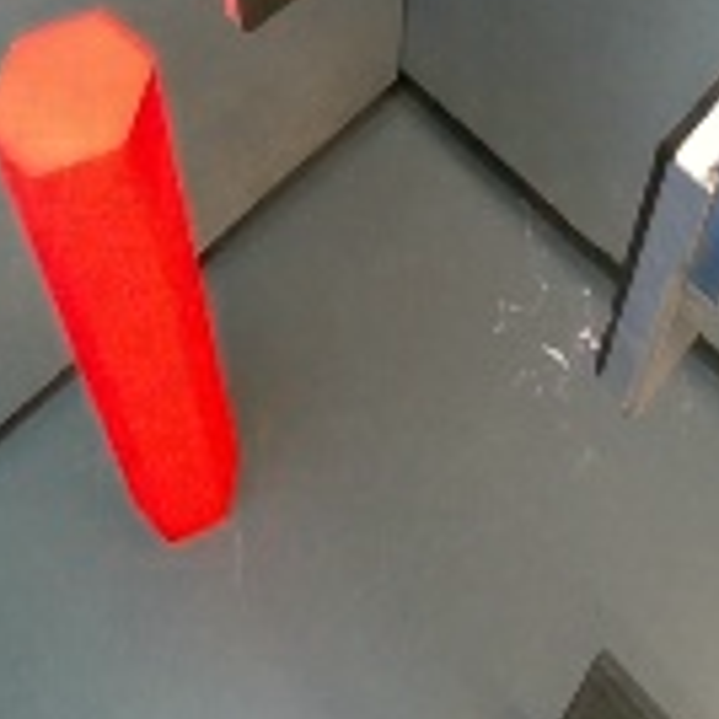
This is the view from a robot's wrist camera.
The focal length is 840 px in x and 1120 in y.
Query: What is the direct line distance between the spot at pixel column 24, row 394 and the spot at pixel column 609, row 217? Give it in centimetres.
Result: Best guess: 24.7 cm.
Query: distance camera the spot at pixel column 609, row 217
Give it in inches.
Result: Estimated at 14.1 in.
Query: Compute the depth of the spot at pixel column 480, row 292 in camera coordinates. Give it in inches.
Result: About 14.3 in.
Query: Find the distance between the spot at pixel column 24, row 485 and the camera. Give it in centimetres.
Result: The depth is 32.7 cm.
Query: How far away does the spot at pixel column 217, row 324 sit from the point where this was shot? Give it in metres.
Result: 0.358 m or so.
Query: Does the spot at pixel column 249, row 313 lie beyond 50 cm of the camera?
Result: Nope.
